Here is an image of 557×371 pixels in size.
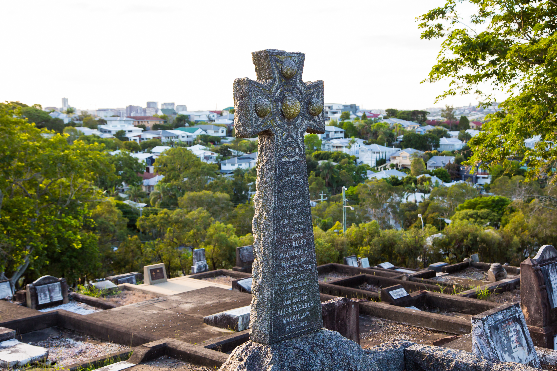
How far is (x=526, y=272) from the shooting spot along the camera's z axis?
8359 millimetres

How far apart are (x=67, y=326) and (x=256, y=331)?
723 cm

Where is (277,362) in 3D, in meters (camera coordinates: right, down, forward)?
(-0.01, 1.52, 4.11)

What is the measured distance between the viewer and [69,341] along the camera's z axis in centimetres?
940

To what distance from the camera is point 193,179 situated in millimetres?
42376

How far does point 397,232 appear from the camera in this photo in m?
19.4

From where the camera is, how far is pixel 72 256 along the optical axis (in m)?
18.1

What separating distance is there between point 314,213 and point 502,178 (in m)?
15.0

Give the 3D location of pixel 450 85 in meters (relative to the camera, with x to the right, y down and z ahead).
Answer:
(4.54, -2.64, 12.62)

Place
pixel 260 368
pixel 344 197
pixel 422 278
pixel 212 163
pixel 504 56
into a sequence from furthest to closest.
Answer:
1. pixel 212 163
2. pixel 344 197
3. pixel 422 278
4. pixel 504 56
5. pixel 260 368

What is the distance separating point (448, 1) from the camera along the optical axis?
41.0ft

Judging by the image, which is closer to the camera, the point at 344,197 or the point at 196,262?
the point at 196,262

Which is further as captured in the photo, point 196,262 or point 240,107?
point 196,262

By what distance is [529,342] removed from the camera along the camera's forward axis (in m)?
6.22

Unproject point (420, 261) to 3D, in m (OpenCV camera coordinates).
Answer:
(5.71, 3.07, 19.19)

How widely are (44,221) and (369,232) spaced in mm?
12113

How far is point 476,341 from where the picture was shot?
5.89m

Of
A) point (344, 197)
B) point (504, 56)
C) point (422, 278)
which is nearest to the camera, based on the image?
point (504, 56)

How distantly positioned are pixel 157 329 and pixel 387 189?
29.9m

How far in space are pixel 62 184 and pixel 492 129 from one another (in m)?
14.4

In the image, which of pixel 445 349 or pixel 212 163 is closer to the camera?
pixel 445 349

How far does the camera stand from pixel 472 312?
10.3 m

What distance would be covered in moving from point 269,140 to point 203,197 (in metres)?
27.4
